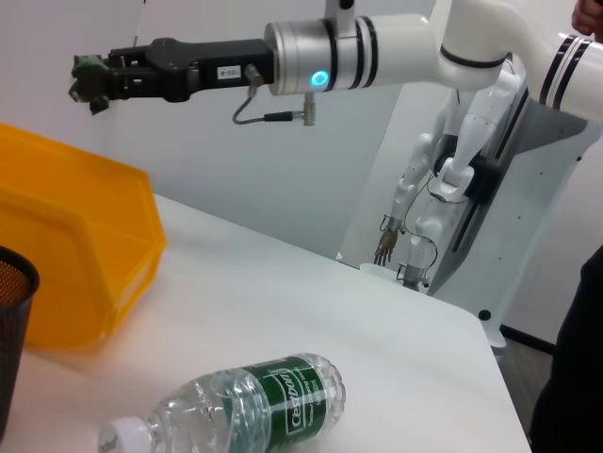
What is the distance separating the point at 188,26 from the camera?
0.795 m

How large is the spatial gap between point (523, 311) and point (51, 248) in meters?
2.707

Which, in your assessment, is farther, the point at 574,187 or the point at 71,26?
the point at 574,187

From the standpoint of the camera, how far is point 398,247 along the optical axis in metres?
2.294

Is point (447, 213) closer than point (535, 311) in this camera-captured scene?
Yes

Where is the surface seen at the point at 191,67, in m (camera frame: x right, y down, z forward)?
(-0.087, -0.136, 0.485)

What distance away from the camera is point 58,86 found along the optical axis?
2.162ft

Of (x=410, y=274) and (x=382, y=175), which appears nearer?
(x=410, y=274)

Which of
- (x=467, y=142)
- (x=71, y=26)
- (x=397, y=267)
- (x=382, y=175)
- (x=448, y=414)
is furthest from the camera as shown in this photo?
(x=382, y=175)

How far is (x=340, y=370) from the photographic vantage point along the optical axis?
54.4 centimetres

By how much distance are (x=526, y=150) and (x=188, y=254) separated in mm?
1494

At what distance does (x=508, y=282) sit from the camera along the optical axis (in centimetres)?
195.0

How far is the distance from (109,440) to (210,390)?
0.218ft

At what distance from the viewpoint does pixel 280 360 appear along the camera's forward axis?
16.25 inches

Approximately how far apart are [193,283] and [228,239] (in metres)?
0.159

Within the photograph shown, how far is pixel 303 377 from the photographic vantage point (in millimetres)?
403

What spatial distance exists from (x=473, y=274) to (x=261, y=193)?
50.95 inches

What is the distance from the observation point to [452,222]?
6.263ft

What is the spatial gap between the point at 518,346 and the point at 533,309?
0.203m

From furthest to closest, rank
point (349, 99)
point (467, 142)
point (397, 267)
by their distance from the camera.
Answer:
point (397, 267), point (467, 142), point (349, 99)

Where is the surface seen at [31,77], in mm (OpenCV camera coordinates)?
(-274, -157, 602)

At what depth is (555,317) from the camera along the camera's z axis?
2751 mm

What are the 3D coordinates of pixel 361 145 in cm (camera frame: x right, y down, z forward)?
(9.8, -12.4, 85.3)
